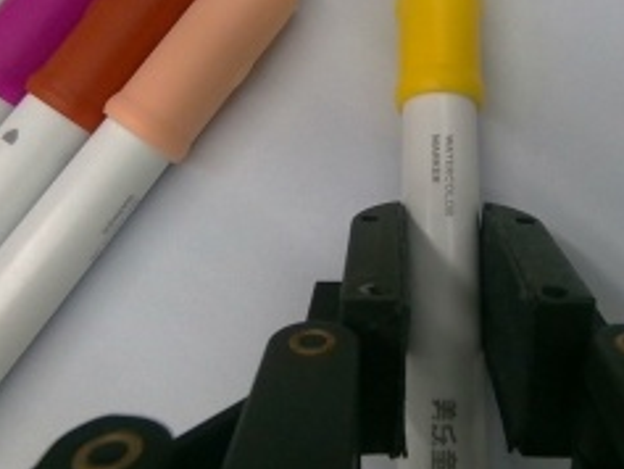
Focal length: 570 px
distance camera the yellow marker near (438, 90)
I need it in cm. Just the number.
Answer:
9.2
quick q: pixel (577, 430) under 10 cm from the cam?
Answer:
yes
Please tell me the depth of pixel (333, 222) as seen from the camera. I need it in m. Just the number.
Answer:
0.115
